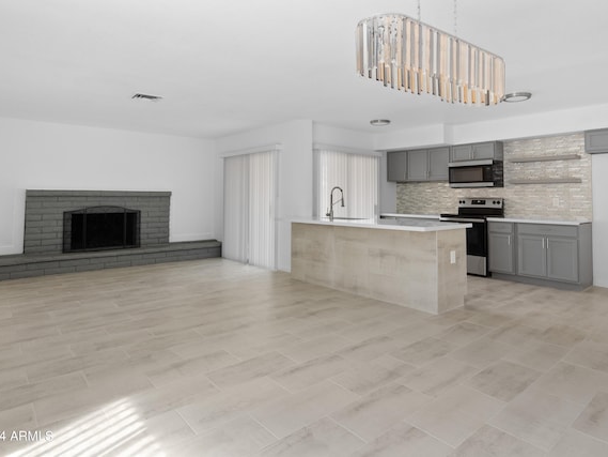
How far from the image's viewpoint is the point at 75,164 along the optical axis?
7.09m

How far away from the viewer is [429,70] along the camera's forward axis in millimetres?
2111

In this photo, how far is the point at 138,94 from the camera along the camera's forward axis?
502 cm

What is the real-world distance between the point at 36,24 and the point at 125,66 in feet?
3.13

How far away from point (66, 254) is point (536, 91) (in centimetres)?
749

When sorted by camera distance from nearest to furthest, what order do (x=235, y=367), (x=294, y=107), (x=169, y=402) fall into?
(x=169, y=402) < (x=235, y=367) < (x=294, y=107)

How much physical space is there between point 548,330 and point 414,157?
4.53 metres

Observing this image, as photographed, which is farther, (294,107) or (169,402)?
(294,107)

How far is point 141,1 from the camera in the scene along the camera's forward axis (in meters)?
2.72

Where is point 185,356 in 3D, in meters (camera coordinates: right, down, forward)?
(-0.91, 0.98, 3.03)

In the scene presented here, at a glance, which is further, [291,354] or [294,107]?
[294,107]

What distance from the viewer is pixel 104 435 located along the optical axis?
200cm

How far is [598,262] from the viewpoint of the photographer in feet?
17.7

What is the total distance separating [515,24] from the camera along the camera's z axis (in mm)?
2907

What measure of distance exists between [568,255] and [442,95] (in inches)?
153

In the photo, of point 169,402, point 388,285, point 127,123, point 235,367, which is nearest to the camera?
point 169,402

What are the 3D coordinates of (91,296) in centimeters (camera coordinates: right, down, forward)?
(-263, 85, 495)

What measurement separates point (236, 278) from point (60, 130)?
4.10 metres

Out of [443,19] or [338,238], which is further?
[338,238]

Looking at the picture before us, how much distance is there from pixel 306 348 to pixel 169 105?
4067 mm

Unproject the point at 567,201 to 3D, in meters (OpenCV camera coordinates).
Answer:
(3.93, -0.40, 5.68)

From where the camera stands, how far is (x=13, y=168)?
6.57 metres

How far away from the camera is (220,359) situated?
2.98 meters
